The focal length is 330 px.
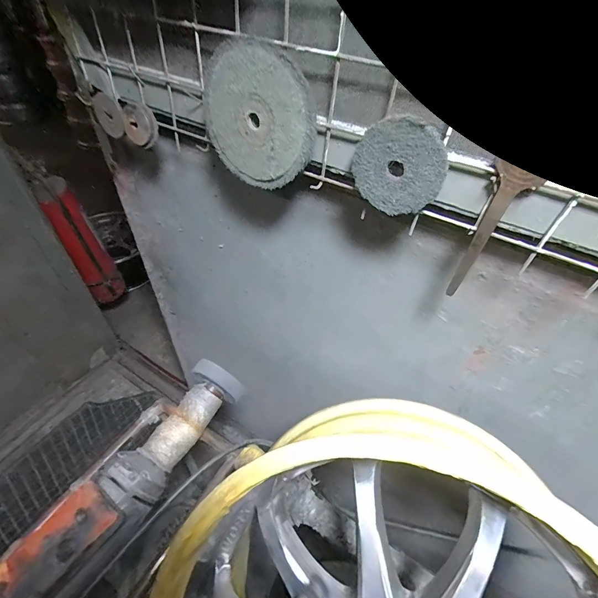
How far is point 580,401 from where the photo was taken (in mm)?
417

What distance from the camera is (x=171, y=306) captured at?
0.844 metres

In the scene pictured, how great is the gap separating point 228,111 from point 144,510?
522 millimetres

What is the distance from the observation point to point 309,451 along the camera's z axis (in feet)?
0.994

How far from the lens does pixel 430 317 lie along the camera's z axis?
466mm

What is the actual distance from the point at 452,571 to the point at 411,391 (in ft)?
0.976

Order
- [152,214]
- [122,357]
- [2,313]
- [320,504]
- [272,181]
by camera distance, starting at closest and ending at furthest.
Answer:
[272,181], [320,504], [152,214], [2,313], [122,357]

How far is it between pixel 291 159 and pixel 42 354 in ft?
4.399

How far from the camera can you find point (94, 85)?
1.446ft

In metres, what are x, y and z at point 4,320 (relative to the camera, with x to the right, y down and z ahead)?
(-0.957, 0.071, 1.067)

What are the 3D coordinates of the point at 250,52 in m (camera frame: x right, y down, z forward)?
(-0.044, -0.224, 0.298)

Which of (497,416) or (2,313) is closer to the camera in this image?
(497,416)

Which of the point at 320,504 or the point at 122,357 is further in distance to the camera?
the point at 122,357

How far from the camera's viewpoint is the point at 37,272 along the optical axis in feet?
3.728

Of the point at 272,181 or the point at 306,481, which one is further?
the point at 306,481

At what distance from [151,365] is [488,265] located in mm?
1344

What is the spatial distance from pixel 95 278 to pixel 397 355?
127.2 centimetres

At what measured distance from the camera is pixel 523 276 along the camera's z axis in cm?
35.9

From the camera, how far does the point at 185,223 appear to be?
62.1 centimetres

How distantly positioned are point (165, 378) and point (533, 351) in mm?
1321

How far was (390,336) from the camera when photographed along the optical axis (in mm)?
537

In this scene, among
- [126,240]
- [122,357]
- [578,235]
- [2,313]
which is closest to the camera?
[578,235]

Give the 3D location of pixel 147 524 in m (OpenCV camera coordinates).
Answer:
(-0.211, 0.313, 0.457)
